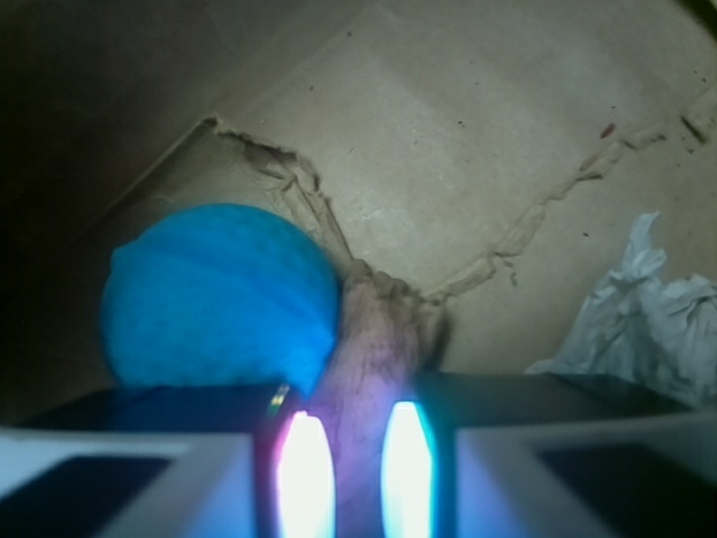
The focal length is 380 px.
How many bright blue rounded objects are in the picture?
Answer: There is one bright blue rounded object.
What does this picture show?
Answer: A gripper's two jaws are at the bottom of the view, over a brown cardboard surface with torn creases, a rounded blue object, a brownish elongated item and some crumpled white material.
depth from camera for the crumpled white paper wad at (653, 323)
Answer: 7.4 centimetres
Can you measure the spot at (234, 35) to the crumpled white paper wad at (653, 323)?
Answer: 11.1 centimetres
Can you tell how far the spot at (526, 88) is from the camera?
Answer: 8.2 centimetres
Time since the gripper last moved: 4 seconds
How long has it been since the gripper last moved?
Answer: 4 seconds
